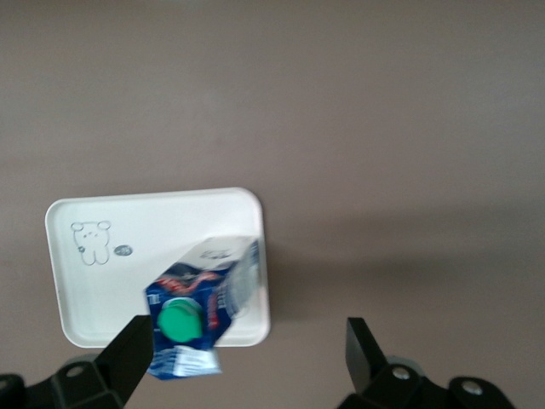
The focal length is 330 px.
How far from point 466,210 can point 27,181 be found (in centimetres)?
60.7

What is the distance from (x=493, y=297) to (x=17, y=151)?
2.256ft

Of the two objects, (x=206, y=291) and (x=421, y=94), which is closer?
(x=206, y=291)

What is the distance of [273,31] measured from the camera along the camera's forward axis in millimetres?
413

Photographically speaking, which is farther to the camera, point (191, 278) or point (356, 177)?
point (356, 177)

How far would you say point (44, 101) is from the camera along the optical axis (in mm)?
455

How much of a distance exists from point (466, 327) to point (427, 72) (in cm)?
33.7

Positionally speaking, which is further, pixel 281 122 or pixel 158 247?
pixel 158 247

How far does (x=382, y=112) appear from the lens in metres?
0.41

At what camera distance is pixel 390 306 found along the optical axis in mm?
445

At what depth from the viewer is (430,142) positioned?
0.41 m

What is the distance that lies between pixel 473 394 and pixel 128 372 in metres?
0.12

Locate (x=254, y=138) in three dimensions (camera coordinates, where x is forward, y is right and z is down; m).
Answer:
(0.433, -0.027, -0.088)

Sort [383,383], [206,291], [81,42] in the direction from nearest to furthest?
[383,383], [206,291], [81,42]

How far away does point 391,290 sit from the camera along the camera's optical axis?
0.44 m

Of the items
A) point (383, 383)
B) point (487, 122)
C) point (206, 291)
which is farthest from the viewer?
point (487, 122)

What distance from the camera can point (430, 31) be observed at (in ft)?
1.30

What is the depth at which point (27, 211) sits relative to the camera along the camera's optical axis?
479mm

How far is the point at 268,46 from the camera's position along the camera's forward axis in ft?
1.37

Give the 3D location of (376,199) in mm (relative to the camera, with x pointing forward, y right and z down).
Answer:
(428, 133, -8)

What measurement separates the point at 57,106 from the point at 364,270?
48.0 cm

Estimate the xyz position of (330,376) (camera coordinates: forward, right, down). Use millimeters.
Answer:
(467, 80, 243)

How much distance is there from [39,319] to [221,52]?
1.575 feet
